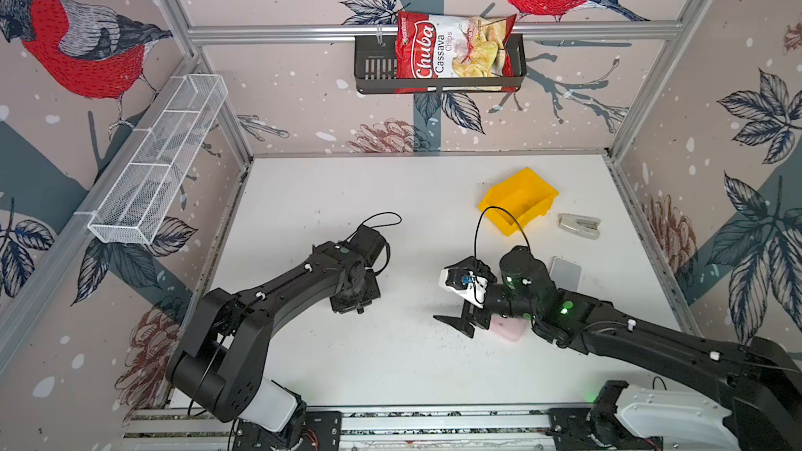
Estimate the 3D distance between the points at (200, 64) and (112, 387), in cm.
73.4
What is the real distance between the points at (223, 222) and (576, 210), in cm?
102.5
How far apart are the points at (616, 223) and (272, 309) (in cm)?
95.0
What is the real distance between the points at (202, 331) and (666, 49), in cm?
116.0
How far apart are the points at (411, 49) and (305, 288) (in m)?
0.596
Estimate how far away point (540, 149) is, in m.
1.278
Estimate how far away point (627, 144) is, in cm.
121.1
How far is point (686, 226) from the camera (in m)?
0.964
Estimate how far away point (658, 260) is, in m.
1.046
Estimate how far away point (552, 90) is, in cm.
111.6
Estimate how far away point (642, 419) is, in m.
0.596
